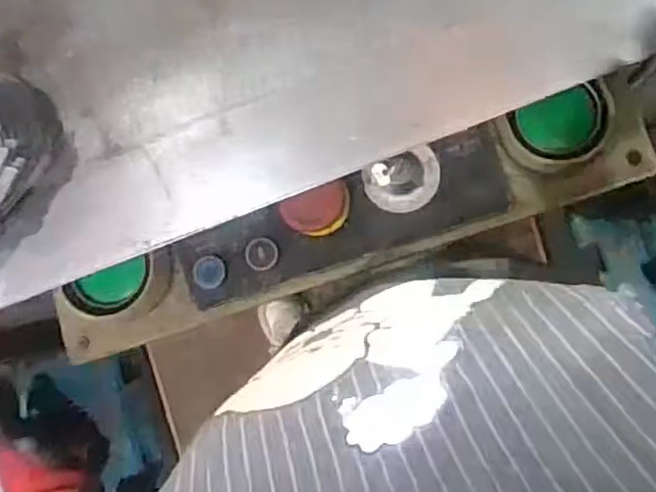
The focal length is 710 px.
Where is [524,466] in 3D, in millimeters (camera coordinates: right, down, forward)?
(69, 76, 243)

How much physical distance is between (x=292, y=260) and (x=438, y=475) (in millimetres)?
400

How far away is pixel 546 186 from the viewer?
1.997 ft

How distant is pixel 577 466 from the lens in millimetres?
233

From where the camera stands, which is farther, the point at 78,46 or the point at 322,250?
the point at 322,250

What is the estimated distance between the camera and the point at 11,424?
0.592 m

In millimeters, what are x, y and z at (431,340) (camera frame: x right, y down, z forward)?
(47, 42, 317)

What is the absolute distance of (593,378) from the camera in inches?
10.15

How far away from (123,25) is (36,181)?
5.66 inches

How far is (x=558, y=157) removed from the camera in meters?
0.591

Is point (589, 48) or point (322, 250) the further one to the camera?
point (322, 250)

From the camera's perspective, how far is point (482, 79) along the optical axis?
0.555 m

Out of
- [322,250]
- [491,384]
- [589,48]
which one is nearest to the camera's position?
[491,384]

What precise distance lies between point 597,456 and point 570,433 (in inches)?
0.51

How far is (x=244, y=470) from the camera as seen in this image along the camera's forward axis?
0.979ft

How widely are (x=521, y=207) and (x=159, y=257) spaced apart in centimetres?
33.0

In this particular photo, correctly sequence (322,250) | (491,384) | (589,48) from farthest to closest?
(322,250) > (589,48) > (491,384)

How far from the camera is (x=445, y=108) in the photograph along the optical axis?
0.562m

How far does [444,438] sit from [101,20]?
0.463 meters

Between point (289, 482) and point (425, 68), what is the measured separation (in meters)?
0.378

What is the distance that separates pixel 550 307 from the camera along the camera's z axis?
1.004ft

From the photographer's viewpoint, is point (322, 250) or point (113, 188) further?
point (322, 250)

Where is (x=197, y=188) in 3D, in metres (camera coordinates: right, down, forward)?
(-0.103, -0.047, 0.569)
